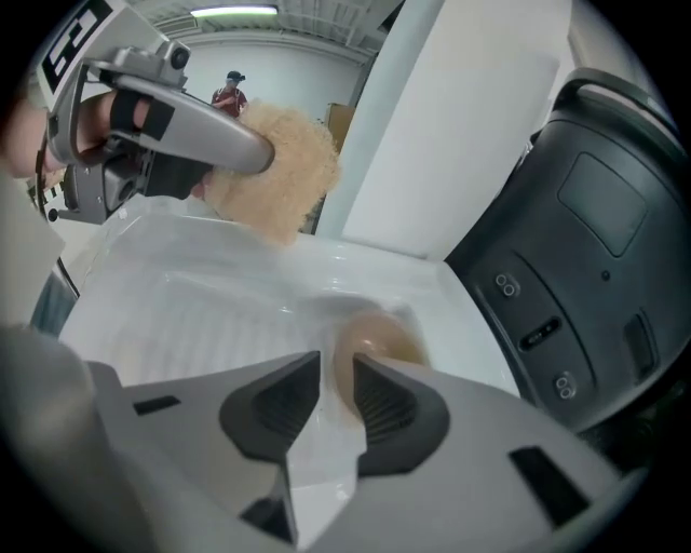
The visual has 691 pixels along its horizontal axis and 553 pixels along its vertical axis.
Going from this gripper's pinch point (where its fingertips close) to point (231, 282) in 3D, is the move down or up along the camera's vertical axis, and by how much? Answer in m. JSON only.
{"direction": "up", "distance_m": 0.046}

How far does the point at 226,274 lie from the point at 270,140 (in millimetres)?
138

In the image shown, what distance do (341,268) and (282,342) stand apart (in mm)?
110

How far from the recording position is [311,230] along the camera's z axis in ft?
1.812

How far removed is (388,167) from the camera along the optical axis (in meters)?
0.174

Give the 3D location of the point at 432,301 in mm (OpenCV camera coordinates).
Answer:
(137, 38, 217)

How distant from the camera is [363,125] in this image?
7.92 inches

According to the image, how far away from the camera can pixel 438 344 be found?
0.175m

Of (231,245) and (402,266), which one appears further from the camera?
(402,266)

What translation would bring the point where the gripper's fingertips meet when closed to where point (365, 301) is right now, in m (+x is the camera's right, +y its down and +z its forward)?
(0.041, -0.021, 0.091)

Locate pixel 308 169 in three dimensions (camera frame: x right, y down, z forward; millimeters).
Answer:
(-19, -70, 94)

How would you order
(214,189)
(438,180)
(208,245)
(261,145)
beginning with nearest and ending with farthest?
(261,145)
(214,189)
(208,245)
(438,180)

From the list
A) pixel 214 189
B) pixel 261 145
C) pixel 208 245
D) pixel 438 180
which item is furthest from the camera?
pixel 438 180

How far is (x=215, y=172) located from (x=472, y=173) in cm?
31.1

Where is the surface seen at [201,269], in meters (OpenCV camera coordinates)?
(-0.151, -0.007, 0.149)

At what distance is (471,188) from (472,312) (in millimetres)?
193

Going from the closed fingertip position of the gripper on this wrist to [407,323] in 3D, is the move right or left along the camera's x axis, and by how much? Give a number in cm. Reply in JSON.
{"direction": "right", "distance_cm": 9.8}

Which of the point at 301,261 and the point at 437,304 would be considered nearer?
the point at 301,261

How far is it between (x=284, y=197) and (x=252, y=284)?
0.345ft

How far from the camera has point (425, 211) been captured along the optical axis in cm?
22.4

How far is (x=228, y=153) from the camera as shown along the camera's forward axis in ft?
0.222

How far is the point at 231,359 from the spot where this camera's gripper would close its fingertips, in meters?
0.114

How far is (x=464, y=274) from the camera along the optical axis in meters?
0.323

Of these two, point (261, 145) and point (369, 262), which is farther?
point (369, 262)

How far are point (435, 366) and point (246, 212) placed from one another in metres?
0.239

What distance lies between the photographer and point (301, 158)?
8.9cm

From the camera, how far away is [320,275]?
18.7cm
